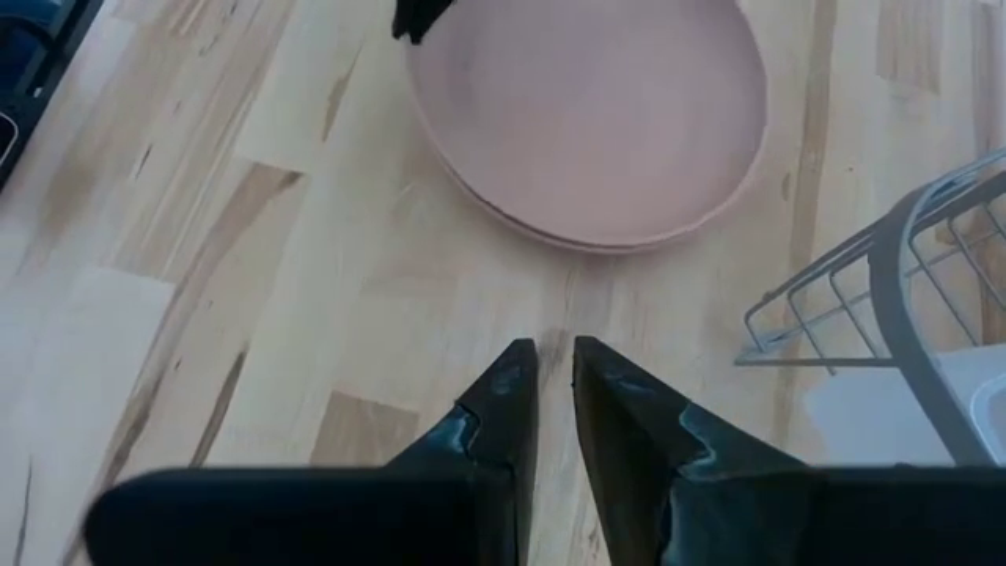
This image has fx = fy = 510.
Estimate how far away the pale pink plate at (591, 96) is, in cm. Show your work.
Actual span ≈ 18.5 cm
Edges: (426, 125), (764, 125)
Span in pixels = 764 - 426 = 338 px
Depth = focal length · actual span / span in pixels = 510 · 18.5 / 338 = 27.9 cm
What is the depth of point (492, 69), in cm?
29.1
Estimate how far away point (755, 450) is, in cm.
6.1
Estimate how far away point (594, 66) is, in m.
0.298
